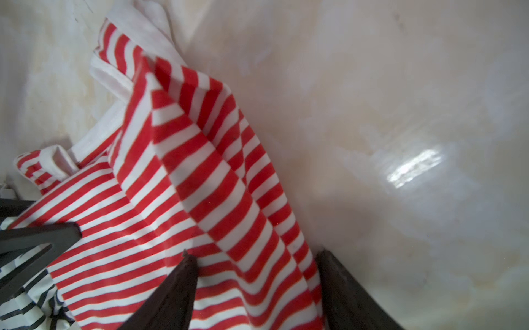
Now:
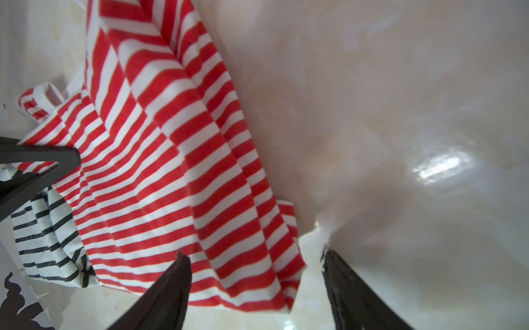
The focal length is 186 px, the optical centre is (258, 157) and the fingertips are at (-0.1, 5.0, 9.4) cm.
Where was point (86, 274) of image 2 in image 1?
[54, 319]
